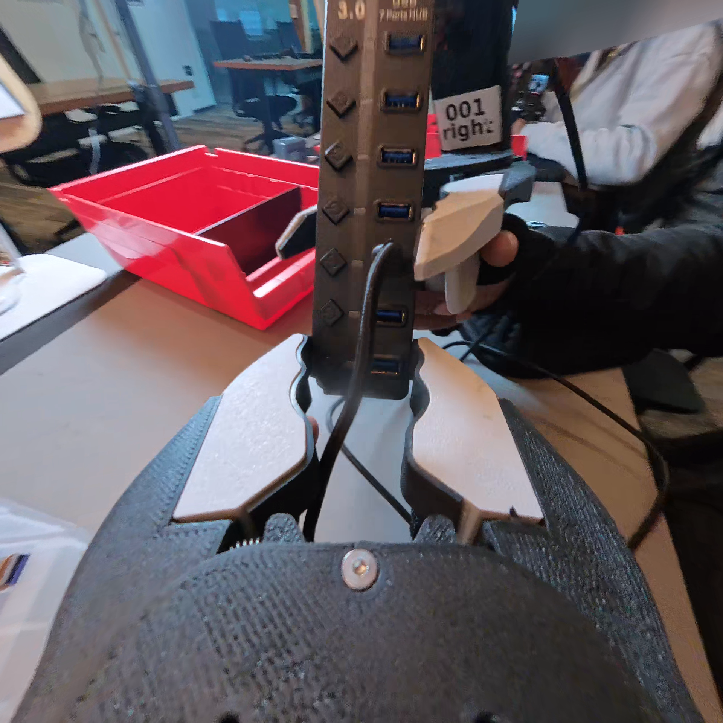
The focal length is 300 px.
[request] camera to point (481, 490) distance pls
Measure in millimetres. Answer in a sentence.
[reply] The range from the camera to point (481, 490) is 66 mm.
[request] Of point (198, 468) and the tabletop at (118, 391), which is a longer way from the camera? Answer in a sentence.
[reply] For point (198, 468) versus the tabletop at (118, 391), the deeper object is the tabletop at (118, 391).
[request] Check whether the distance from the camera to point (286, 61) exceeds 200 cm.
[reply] Yep
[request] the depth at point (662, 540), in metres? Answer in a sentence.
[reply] The camera is separated from point (662, 540) by 0.191 m.
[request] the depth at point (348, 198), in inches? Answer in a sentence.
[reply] The distance from the camera to point (348, 198) is 4.6 in.
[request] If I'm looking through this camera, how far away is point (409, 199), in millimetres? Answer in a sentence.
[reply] Relative to the camera, point (409, 199) sits at a depth of 114 mm.
